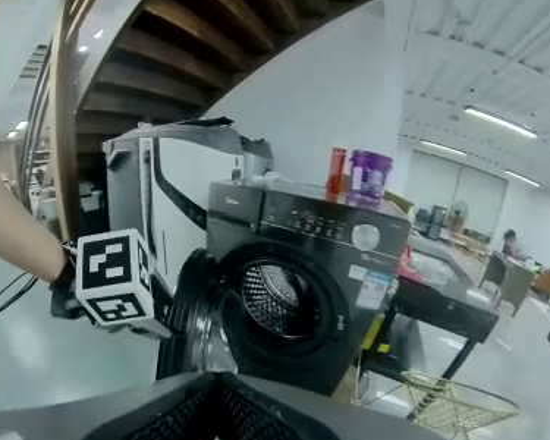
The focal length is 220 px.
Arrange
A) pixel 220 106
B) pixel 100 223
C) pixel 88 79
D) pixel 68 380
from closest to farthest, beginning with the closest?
1. pixel 68 380
2. pixel 88 79
3. pixel 100 223
4. pixel 220 106

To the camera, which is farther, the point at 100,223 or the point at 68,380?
the point at 100,223

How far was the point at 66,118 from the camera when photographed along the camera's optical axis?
108.1cm

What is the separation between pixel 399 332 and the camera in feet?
4.302

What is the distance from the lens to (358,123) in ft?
5.739

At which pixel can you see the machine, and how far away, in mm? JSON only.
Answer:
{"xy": [323, 266], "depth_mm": 596}

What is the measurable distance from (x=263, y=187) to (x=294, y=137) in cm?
138.3

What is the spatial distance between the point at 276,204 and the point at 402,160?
6284mm

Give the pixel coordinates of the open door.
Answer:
[184,317]

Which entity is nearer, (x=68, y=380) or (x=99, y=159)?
(x=68, y=380)

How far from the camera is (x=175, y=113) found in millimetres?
1974

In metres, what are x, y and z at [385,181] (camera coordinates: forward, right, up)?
(0.854, 0.417, 0.154)

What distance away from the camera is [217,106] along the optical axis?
2.072 m

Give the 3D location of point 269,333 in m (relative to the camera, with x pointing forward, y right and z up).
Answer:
(0.793, -0.009, -0.435)

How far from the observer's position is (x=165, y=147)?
2.854ft

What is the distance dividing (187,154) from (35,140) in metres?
1.988

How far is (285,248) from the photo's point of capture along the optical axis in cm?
62.9

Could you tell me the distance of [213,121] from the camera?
40.85 inches

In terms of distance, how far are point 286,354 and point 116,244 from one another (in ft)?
2.408
